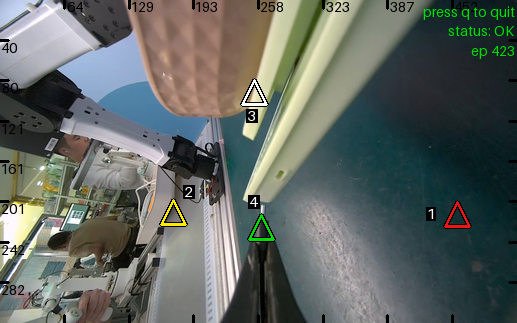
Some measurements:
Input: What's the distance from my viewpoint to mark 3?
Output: about 0.067m
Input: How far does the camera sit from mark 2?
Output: about 0.789m
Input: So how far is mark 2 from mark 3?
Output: about 0.853m
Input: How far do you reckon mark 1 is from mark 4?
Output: about 0.174m
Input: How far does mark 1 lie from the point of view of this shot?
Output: about 0.150m
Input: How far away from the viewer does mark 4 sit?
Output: about 0.089m
